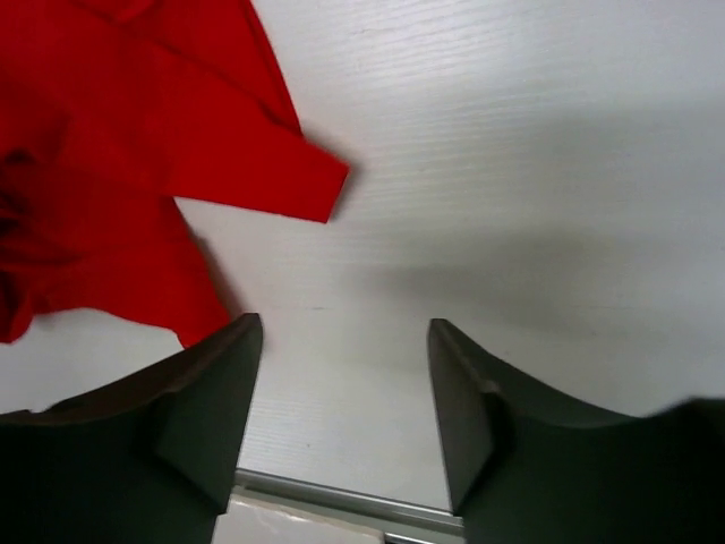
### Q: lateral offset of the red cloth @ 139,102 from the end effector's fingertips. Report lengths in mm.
Left 102 mm.

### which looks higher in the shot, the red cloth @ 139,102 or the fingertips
The red cloth @ 139,102.

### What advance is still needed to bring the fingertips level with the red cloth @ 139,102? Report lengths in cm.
11.7 cm.

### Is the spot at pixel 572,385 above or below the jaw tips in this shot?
Below.

